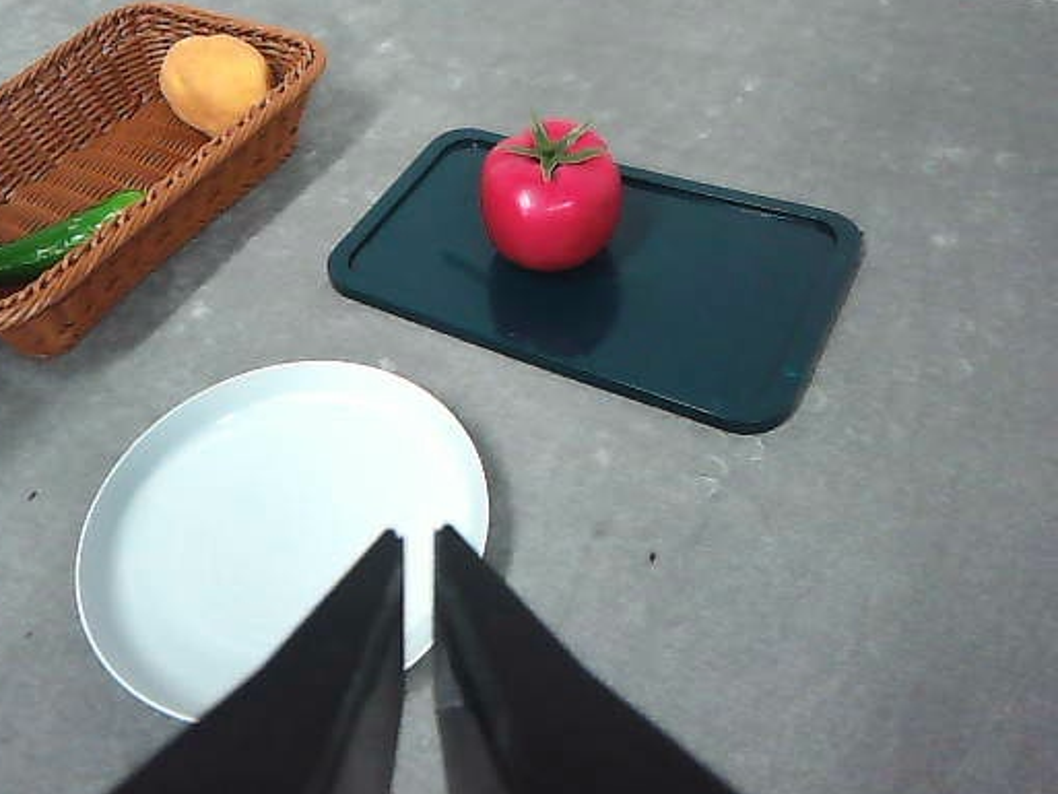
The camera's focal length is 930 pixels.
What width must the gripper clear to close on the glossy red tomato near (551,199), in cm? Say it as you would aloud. Seven centimetres.
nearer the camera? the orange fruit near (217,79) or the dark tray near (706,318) The dark tray.
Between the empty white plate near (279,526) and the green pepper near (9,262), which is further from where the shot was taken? The green pepper.
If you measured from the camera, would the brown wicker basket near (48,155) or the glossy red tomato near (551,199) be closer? The glossy red tomato.
